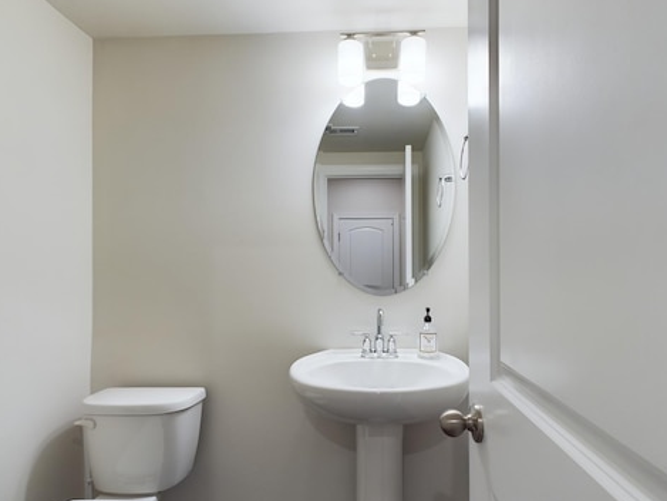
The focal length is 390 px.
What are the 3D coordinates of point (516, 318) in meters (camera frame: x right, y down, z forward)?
(0.24, 0.09, 0.49)

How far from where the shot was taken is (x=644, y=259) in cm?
26

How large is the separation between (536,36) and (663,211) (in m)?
0.28

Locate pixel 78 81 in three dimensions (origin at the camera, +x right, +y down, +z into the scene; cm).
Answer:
(-102, -68, 172)

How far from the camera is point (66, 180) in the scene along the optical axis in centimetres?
165

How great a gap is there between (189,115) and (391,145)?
86 cm

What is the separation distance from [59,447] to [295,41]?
185 cm

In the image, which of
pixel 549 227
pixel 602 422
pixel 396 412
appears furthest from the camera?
pixel 396 412

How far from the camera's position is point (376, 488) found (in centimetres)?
127

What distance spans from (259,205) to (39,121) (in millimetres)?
811

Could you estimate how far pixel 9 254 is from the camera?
140cm

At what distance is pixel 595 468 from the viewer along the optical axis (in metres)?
0.31

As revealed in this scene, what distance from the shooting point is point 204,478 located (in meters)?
1.64

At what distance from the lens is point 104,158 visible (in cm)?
177

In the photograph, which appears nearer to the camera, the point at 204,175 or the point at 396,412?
the point at 396,412

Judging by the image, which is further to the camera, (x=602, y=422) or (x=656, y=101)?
(x=602, y=422)

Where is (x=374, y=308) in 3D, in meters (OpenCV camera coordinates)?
(0.18, 0.24, 1.61)

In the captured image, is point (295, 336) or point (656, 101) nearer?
point (656, 101)

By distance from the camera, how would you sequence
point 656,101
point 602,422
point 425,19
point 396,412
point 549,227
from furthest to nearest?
point 425,19, point 396,412, point 549,227, point 602,422, point 656,101

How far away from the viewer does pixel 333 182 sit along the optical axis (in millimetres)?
1664

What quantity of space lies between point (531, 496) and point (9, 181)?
1.71 m

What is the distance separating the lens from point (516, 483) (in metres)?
0.47

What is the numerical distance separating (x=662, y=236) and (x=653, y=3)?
0.16 meters
